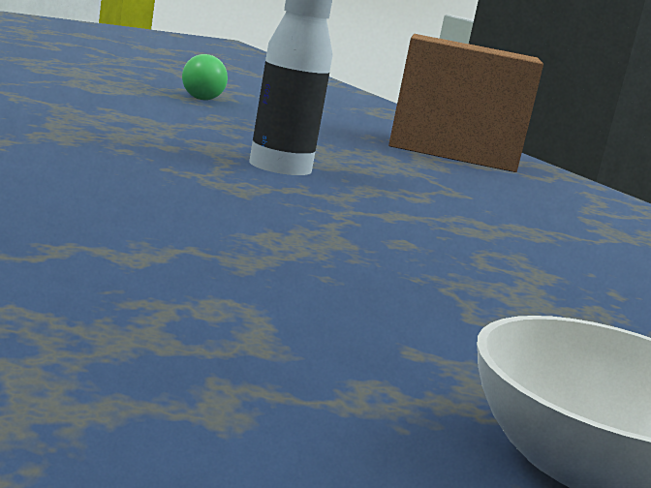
Operator: Please tell me whether point (443, 86) or the bottle at (294, 89) is farther from the camera.
Robot: point (443, 86)
Operator: Estimate the distance that separates the bowl at (618, 398) and the box at (465, 102).
Robot: 468 mm
Operator: What is the depth value of the box at (465, 102)?
Robot: 777 mm
Operator: So how far away from us is the bowl at (618, 398) in this picture?
Robot: 341 mm
Operator: Is the ball at (204, 76) farther from the camera than point (620, 438)? Yes or no?
Robot: yes
